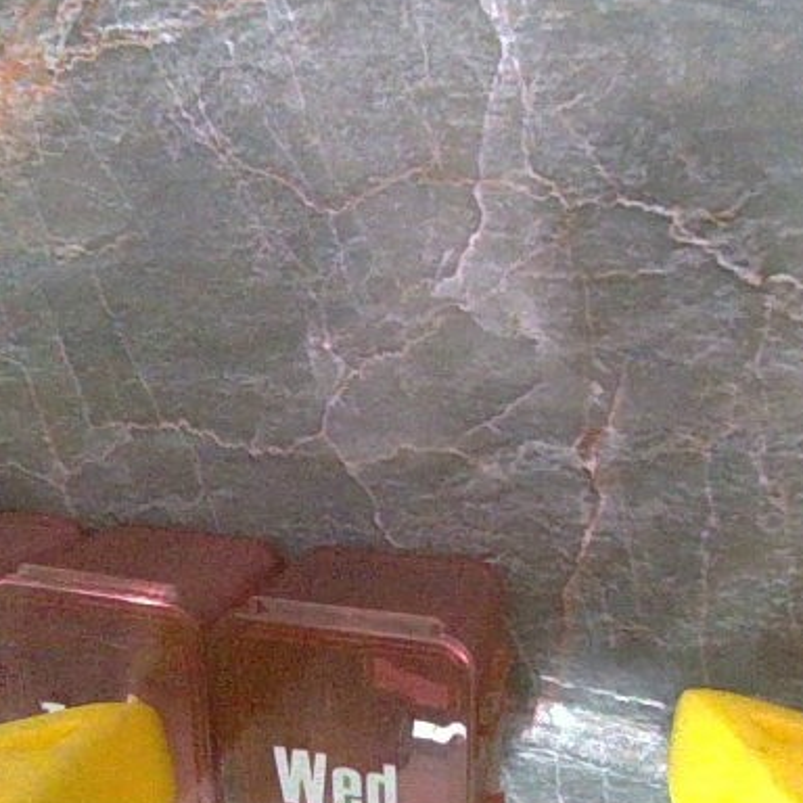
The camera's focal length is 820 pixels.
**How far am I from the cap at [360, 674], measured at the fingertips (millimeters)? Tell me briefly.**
The separation between the fingertips and the cap at [360, 674] measures 17 millimeters.

